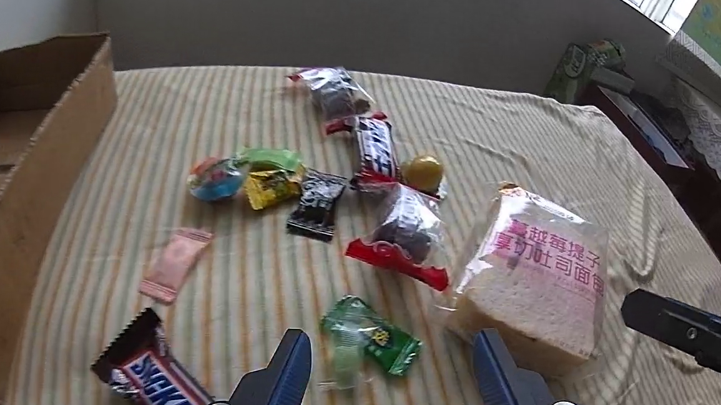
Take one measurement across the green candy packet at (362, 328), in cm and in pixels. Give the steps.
Actual size ≈ 4.8 cm
Endpoints: (333, 307), (412, 363)
Apparent size = √((412 − 333)² + (363 − 307)²) = 97 px
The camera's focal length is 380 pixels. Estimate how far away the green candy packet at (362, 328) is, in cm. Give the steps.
Distance from the camera = focal length × actual size / apparent size = 380 × 4.8 / 97 = 18.8 cm
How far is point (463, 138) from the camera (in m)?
0.337
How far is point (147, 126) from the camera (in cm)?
24.1
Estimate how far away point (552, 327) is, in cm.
18.2
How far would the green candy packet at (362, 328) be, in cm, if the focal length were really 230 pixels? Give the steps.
Distance from the camera = focal length × actual size / apparent size = 230 × 4.8 / 97 = 11.4 cm
